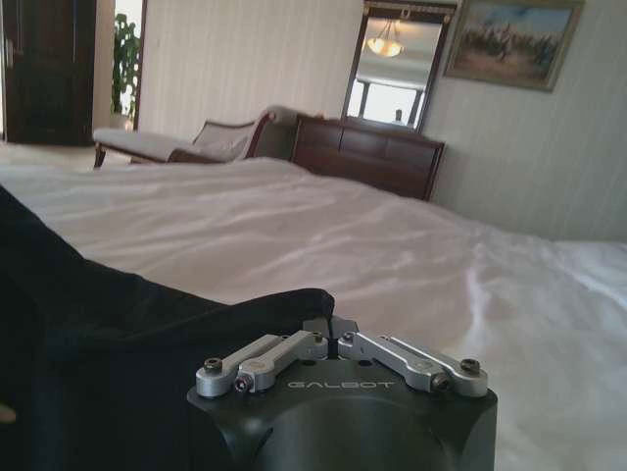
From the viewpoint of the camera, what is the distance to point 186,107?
155.16 inches

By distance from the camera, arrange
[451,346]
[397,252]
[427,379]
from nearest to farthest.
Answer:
[427,379] → [451,346] → [397,252]

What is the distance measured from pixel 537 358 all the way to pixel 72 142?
507.4cm

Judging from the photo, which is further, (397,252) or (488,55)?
(488,55)

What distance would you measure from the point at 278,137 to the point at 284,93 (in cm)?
65.0

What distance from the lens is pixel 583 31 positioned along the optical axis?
265.3cm

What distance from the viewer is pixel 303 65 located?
134.28 inches

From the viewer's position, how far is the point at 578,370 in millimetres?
406

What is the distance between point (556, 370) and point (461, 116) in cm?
300.6

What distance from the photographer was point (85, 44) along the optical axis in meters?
4.179

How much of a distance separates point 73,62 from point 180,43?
4.258 ft

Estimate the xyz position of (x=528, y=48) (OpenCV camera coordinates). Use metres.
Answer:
(1.595, -1.383, 2.777)

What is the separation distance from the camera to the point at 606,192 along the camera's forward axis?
276.6cm

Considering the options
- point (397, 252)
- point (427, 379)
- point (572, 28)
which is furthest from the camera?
point (572, 28)

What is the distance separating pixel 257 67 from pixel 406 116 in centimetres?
147.5

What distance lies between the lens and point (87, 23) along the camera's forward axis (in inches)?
162.57

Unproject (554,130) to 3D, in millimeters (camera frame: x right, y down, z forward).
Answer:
(1807, -801, 2818)

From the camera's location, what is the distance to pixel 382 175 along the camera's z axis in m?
2.872

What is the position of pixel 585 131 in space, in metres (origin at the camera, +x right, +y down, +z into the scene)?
(1.991, -0.768, 2.752)

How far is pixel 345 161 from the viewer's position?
2.956 metres

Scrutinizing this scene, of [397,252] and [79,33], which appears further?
[79,33]

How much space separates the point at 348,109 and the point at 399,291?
3017mm
